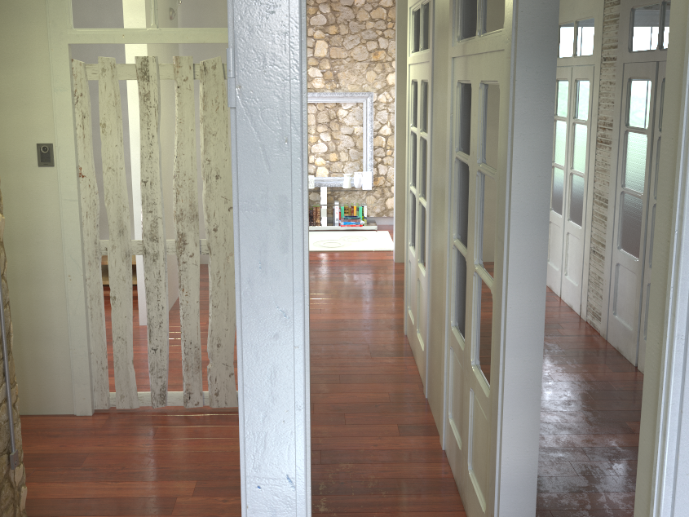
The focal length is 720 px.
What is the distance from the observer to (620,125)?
523 centimetres

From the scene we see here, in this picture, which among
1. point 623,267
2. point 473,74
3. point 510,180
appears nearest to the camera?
point 510,180

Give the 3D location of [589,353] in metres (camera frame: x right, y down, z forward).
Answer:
(1.79, 0.69, 5.37)

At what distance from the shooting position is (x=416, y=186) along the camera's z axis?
4.99 meters

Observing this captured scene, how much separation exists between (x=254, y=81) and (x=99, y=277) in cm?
331

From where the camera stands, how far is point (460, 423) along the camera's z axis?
3603 mm

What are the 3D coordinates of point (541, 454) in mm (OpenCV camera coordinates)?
(1049, 1042, 3972)

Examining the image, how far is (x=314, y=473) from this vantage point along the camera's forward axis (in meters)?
3.78

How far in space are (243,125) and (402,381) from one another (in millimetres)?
3845

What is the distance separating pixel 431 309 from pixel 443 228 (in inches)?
26.6

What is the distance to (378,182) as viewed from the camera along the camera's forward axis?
32.0ft

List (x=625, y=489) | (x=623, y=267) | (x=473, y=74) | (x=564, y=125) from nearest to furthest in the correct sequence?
(x=473, y=74) → (x=625, y=489) → (x=623, y=267) → (x=564, y=125)

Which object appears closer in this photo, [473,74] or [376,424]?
[473,74]

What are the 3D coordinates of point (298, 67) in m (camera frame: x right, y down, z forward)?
(-0.08, -0.33, 1.22)

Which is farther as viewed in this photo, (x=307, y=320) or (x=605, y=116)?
(x=605, y=116)

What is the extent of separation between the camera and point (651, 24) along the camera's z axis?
4.70m

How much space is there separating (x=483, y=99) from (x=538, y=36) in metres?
0.61

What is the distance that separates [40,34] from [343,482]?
113 inches

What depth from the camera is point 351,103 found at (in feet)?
31.1

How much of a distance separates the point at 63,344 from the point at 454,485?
93.4 inches

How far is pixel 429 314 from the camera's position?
448cm

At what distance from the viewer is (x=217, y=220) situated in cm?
418
